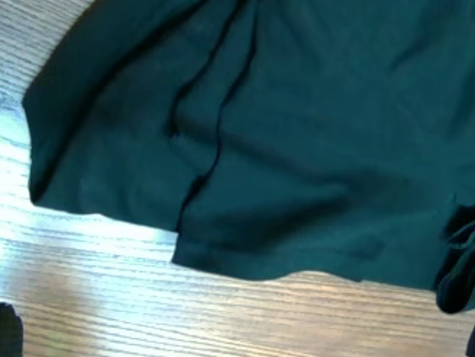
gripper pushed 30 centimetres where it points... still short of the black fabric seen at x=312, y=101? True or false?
false

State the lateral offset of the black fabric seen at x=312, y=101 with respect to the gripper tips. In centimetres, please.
right by 3.4 centimetres

